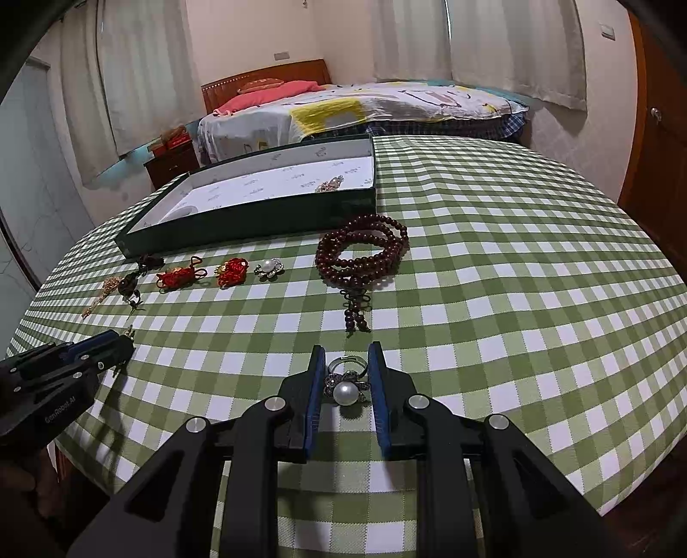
Out of the surface at 287,225 and the surface at 180,412, the one further from the camera is the surface at 287,225.
The surface at 504,229 appears at a camera distance of 0.197m.
The scene depth at the surface at 206,273 is 0.203m.
Along the camera's viewing axis, the surface at 250,367 is 0.135m out.
Measured from the camera, the surface at 153,283 is 0.208m away.
